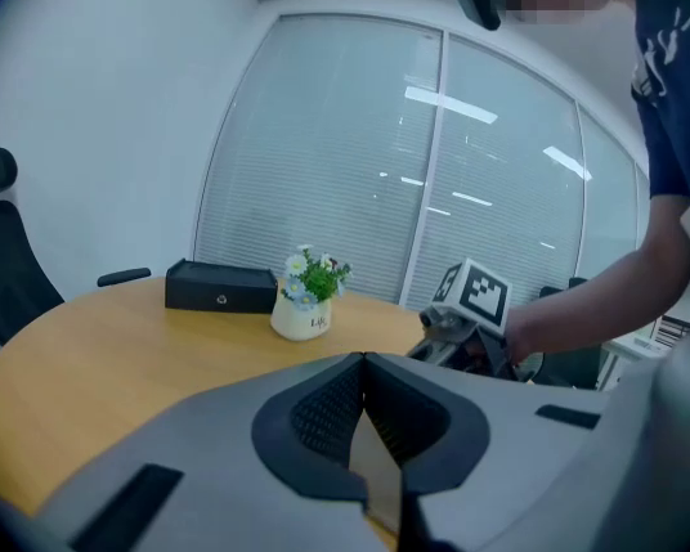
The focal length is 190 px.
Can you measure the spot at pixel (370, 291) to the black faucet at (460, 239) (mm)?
This photo doesn't show any black faucet.

Is the black box further back in the scene than the spot at pixel (434, 153)? Return a boolean.
false

